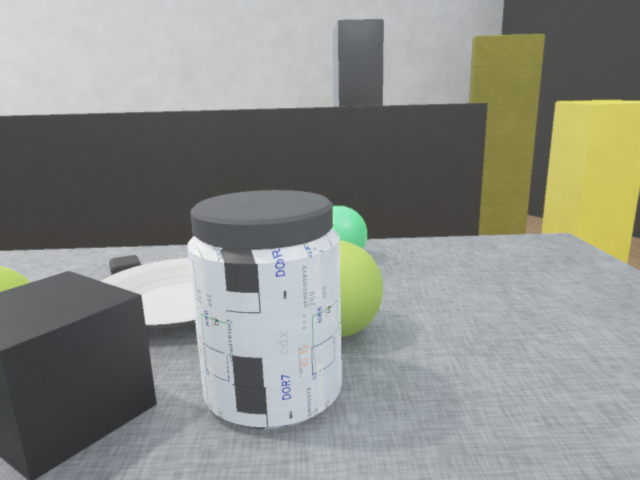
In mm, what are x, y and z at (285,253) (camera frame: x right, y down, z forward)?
(-16, 6, 236)

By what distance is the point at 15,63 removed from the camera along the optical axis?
224.4 cm

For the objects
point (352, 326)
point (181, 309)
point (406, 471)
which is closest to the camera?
point (406, 471)

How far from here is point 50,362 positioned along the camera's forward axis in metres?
0.231

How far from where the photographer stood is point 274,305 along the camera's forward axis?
0.782 feet

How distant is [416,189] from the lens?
3.051 feet

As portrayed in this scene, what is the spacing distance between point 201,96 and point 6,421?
2.711m

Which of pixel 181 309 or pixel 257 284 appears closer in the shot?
pixel 257 284

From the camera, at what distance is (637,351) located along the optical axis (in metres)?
0.332

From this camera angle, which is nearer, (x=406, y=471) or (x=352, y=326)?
(x=406, y=471)

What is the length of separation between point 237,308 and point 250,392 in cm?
4.7

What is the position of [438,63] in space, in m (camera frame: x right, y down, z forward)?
(0.874, -1.301, 3.650)

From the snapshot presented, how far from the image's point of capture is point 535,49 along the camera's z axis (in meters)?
2.221

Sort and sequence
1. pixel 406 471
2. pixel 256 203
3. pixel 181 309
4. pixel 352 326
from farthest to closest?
pixel 181 309
pixel 352 326
pixel 256 203
pixel 406 471

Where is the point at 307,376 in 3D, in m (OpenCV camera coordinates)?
(-0.006, 0.071, 0.256)

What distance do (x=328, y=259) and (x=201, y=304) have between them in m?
0.069

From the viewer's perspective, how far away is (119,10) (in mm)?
2426

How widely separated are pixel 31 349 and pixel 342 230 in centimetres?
30.9

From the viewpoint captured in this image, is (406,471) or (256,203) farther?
(256,203)

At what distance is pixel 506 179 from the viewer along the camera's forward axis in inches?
93.99

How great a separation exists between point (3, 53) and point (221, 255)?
2.545 metres

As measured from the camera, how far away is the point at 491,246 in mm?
559

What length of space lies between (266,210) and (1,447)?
0.573 feet
